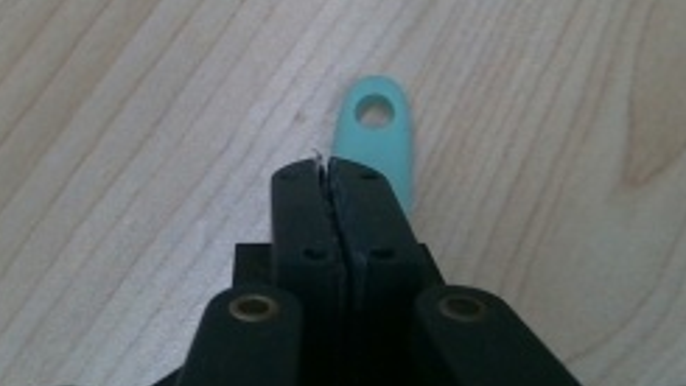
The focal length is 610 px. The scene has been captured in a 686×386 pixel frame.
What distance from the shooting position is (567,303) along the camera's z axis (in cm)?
12.5

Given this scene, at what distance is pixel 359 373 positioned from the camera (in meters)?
0.08

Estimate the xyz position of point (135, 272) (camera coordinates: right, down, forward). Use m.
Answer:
(-0.044, 0.017, 0.126)

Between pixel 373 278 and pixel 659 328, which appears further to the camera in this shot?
pixel 659 328

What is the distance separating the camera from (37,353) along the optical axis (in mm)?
123

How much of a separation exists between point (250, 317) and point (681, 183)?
3.91 inches

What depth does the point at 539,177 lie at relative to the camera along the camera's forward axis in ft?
0.43

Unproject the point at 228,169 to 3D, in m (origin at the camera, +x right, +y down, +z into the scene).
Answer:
(-0.025, -0.005, 0.131)

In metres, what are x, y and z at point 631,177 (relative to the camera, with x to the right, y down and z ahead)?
(0.057, -0.003, 0.130)

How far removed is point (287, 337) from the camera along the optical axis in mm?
67

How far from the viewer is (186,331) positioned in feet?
0.41

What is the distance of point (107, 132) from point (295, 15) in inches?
1.99

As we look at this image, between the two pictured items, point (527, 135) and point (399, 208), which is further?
point (527, 135)

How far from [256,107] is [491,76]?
0.05 m

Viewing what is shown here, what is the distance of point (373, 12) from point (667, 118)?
0.211ft

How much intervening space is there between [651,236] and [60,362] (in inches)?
4.82

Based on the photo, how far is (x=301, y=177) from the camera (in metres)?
0.10

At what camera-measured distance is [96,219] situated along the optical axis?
128 mm

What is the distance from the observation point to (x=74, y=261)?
0.415ft

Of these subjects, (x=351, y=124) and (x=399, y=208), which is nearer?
(x=399, y=208)
